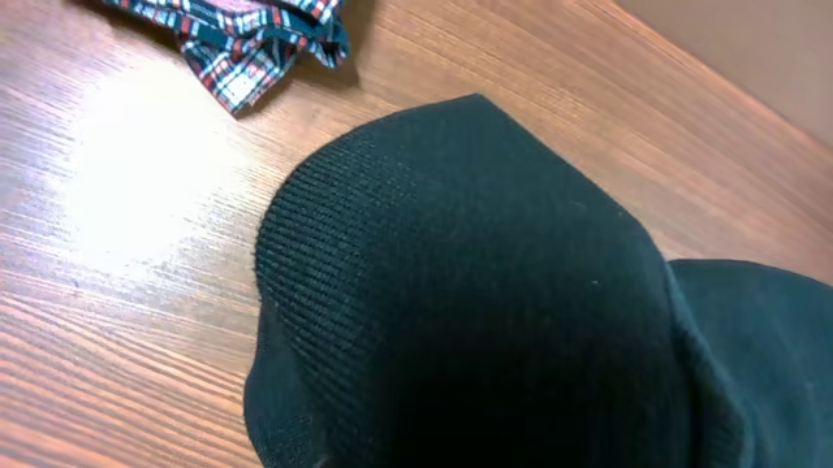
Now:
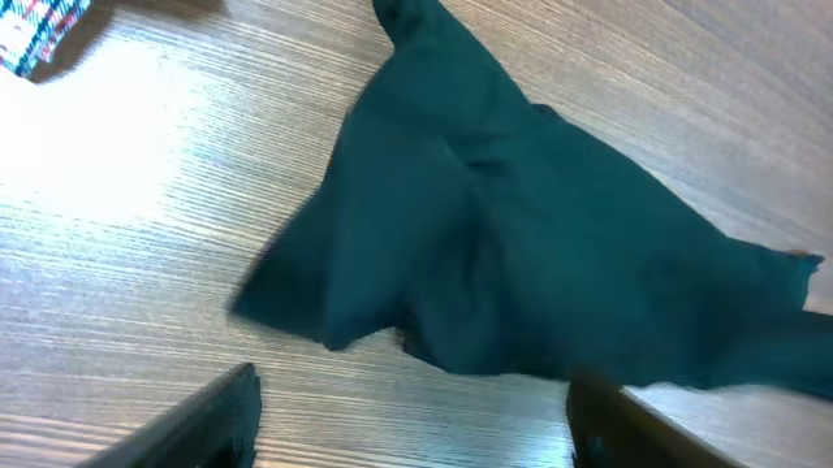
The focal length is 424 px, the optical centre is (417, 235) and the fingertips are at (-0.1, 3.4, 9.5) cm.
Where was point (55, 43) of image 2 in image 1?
[260, 95]
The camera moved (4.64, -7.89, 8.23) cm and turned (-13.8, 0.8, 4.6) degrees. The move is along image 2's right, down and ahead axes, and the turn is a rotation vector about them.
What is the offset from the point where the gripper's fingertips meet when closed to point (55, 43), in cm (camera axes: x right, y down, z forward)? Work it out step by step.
Match in image 1: (260, 95)
Lens distortion: small
Without the rotation = (260, 95) rotated by (13.8, -0.8, -4.6) degrees = (218, -16)
Shift in x = 218 − 55 = 163 px
Pixels from centre = 218 − 417 = -199 px
Depth = (focal length × move right − pixels from centre × move ahead) / shift = (424 × 4.64 − (-199) × 8.23) / 163 = (1967.36 − (-1637.77)) / 163 = 3605.13 / 163 = 22.1 cm
Right of the camera ≈ -19.1 cm
Down from the camera ≈ -10.2 cm
From the fingertips = (right, down, depth) − fingertips = (-19.1, -10.2, 22.1) − (-0.1, 3.4, 9.5) = (-19.0, -13.6, 12.6) cm
Would the fingertips close on that exact spot? no
